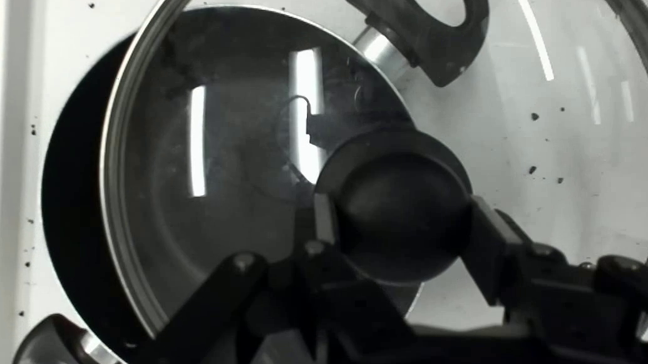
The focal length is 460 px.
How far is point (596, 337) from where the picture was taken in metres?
0.090

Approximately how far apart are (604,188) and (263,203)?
0.942 feet

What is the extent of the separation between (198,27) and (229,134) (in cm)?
5.0

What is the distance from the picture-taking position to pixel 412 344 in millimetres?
85

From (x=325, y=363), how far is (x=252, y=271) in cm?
2.8

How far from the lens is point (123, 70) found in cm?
20.5

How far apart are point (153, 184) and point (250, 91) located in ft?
0.211

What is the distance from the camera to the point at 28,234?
1.314 ft

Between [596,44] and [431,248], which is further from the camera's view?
[596,44]

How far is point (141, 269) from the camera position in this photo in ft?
0.725

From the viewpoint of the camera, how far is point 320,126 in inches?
8.11

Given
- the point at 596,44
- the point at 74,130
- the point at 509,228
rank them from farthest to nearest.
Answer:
the point at 596,44
the point at 74,130
the point at 509,228

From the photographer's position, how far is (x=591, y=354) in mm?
84

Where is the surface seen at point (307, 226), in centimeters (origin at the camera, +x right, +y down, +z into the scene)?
(-0.5, 1.4, 14.6)

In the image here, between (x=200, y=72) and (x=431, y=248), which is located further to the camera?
(x=200, y=72)

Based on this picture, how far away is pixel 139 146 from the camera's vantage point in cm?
21.4

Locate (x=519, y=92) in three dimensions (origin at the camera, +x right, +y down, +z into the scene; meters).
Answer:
(0.151, -0.069, 0.357)

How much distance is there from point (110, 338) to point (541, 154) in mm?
341

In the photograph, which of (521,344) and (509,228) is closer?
(521,344)

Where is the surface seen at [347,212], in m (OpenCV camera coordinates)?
(0.008, 0.010, 0.155)

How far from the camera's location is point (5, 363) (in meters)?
0.419

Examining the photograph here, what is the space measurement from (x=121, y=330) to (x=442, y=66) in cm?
27.0

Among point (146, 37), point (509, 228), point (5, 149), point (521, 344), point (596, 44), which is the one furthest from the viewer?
point (5, 149)
